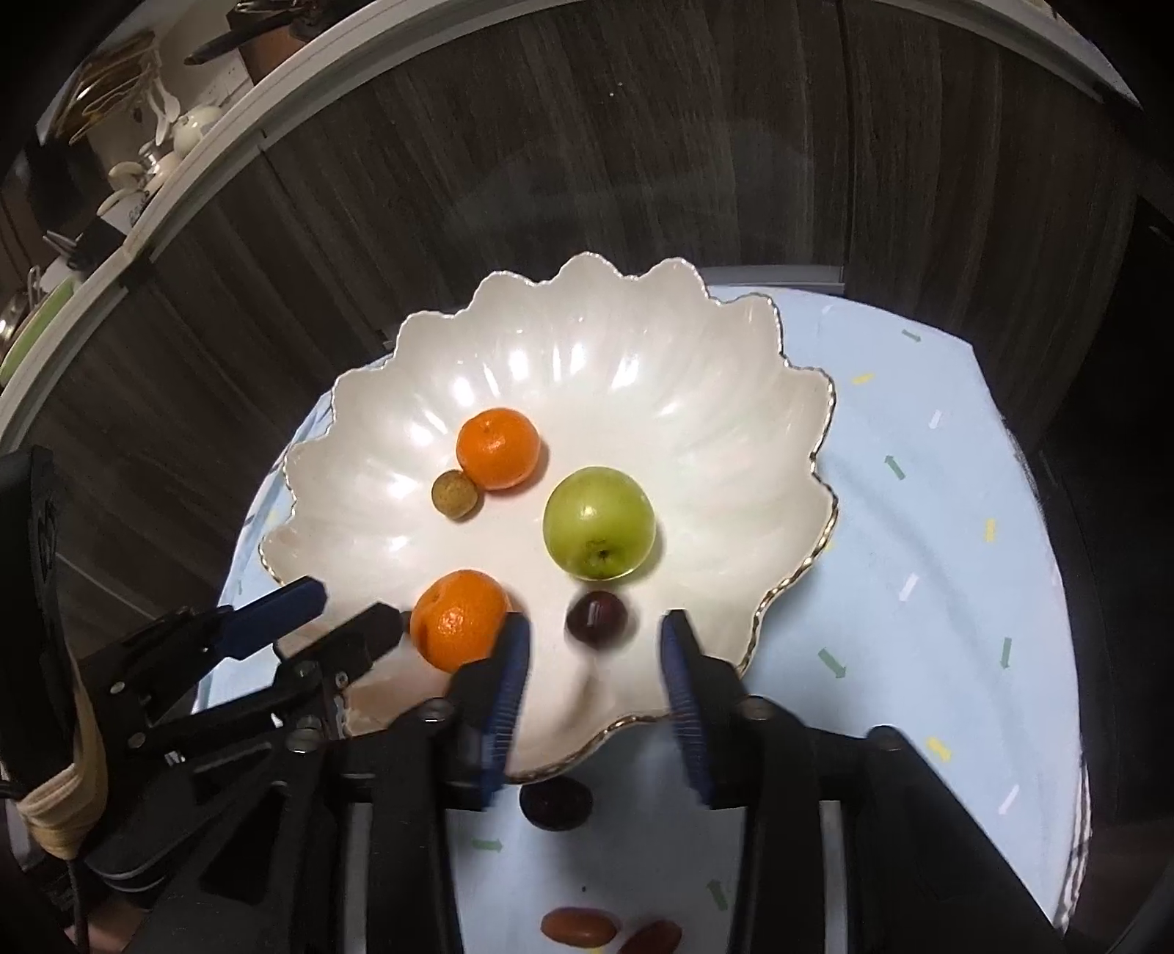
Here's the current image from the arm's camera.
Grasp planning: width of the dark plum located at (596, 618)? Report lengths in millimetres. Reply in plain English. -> A gripper closing on the dark plum located at (596, 618) needs an opening of about 23 mm.
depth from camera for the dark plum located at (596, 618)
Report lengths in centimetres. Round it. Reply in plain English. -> The dark plum located at (596, 618) appears at a camera distance of 17 cm.
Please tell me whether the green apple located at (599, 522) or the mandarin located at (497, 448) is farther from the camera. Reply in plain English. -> In terms of distance to the camera, between the green apple located at (599, 522) and the mandarin located at (497, 448) the larger belongs to the mandarin.
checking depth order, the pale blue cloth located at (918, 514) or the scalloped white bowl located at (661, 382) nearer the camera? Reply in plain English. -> Depth-wise, of the pale blue cloth located at (918, 514) and the scalloped white bowl located at (661, 382), the nearer is the pale blue cloth.
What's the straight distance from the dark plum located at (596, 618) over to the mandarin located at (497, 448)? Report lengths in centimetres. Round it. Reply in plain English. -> As the crow flies, the dark plum located at (596, 618) to the mandarin located at (497, 448) is 10 cm.
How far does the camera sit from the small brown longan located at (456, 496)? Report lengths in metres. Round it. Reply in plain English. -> Seen from the camera, the small brown longan located at (456, 496) lies at a depth of 0.23 m.
